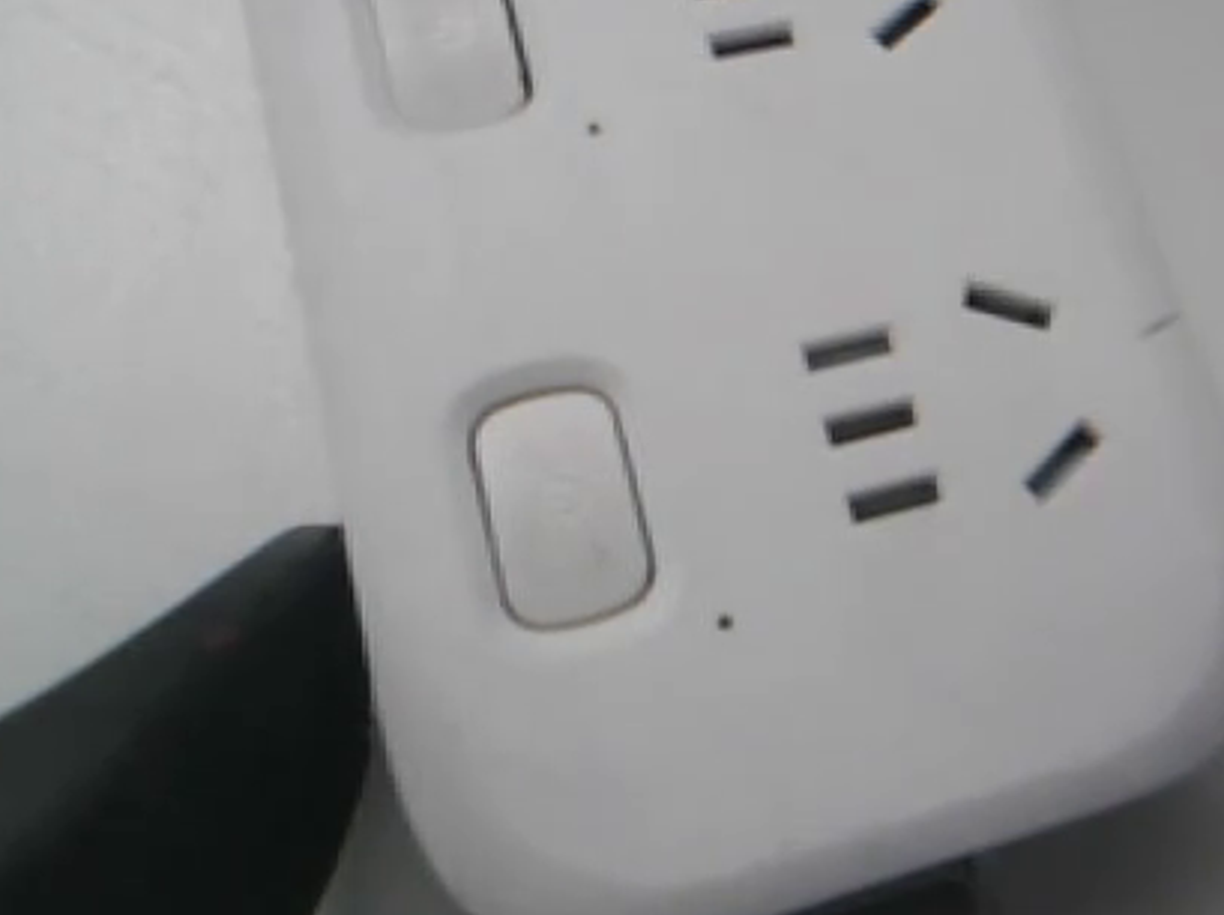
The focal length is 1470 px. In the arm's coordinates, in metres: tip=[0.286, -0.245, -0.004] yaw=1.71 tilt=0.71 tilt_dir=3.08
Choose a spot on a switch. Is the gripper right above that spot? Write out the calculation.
Switch: pixel (558, 506)
Going straight down, the gripper lands at: (832, 693)
Error right in the picture ≈ -0.023 m
Error up in the picture ≈ 0.010 m
Picture right, in the arm's axes = (cos(yaw), sin(yaw)) = (cos(1.71), sin(1.71)) = (-0.139, 0.990)
Picture up, in the arm's axes = (-sin(yaw), cos(yaw)) = (-0.990, -0.139)
Move = error right × picture right + error up × picture up = -0.023 × (-0.139, 0.990) + 0.010 × (-0.990, -0.139) = (-0.007, -0.024) m
New position = tip + move = (0.286, -0.245) + (-0.007, -0.024) = (0.279, -0.269) m
Distance to move = √((-0.007)² + (-0.024)²) = 0.025 m
Lined up (within 0.02 m)? 0.025 ≥ 0.02, so no
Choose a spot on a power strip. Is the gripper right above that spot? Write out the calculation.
Power strip: pixel (755, 216)
Going straight down, the gripper lands at: (832, 693)
Error right in the picture ≈ -0.010 m
Error up in the picture ≈ 0.032 m
Picture right, in the arm's axes = (cos(yaw), sin(yaw)) = (cos(1.71), sin(1.71)) = (-0.139, 0.990)
Picture up, in the arm's axes = (-sin(yaw), cos(yaw)) = (-0.990, -0.139)
Move = error right × picture right + error up × picture up = -0.010 × (-0.139, 0.990) + 0.032 × (-0.990, -0.139) = (-0.030, -0.014) m
New position = tip + move = (0.286, -0.245) + (-0.030, -0.014) = (0.256, -0.259) m
Distance to move = √((-0.030)² + (-0.014)²) = 0.033 m
Lined up (within 0.02 m)? 0.033 ≥ 0.02, so no
